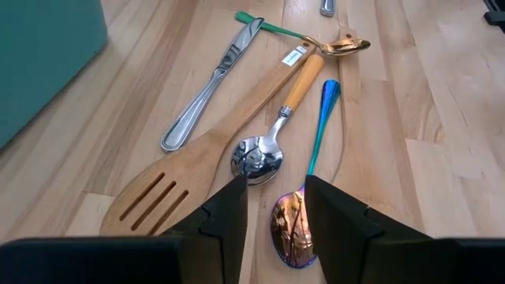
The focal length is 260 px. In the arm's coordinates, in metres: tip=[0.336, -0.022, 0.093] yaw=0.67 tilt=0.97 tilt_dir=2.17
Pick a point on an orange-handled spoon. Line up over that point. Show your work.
Orange-handled spoon: at (268, 146)
Where the gripper would land: (255, 244)
Error right in the picture ≈ 0.010 m
Error up in the picture ≈ 0.077 m
Picture right, in the arm's axes = (cos(yaw), sin(yaw)) = (cos(0.67), sin(0.67)) = (0.784, 0.621)
Picture up, in the arm's axes = (-sin(yaw), cos(yaw)) = (-0.621, 0.784)
Move = error right * picture right + error up * picture up = 0.010 * (0.784, 0.621) + 0.077 * (-0.621, 0.784) = (-0.040, 0.067) m
New position = tip + move = (0.336, -0.022) + (-0.040, 0.067) = (0.296, 0.045) m
Length of the move = sqrt((-0.040)^2 + 0.067^2) = 0.078 m
Lined up before the move (within 0.02 m)? 0.078 >= 0.02, so no
